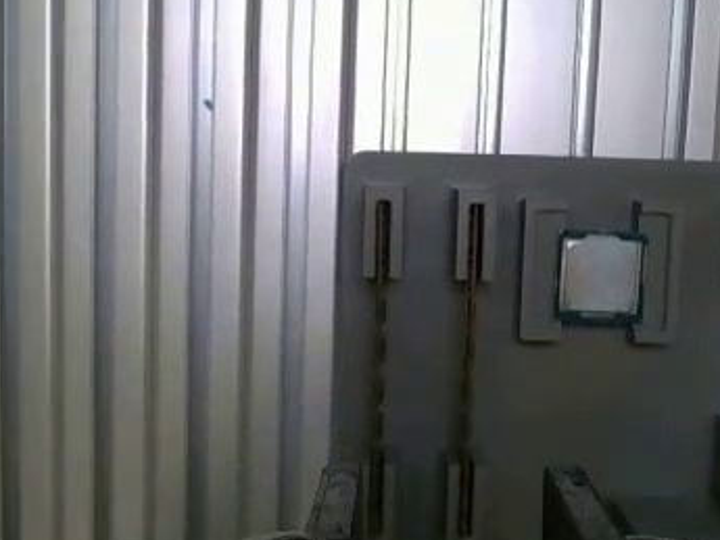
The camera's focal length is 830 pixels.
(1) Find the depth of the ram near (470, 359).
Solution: 0.338 metres.
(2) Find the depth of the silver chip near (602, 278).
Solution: 0.327 metres.
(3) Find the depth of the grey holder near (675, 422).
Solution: 0.343 metres.
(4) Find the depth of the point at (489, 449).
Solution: 0.346 metres.
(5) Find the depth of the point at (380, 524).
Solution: 0.334 metres.
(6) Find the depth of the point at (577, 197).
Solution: 0.332 metres.
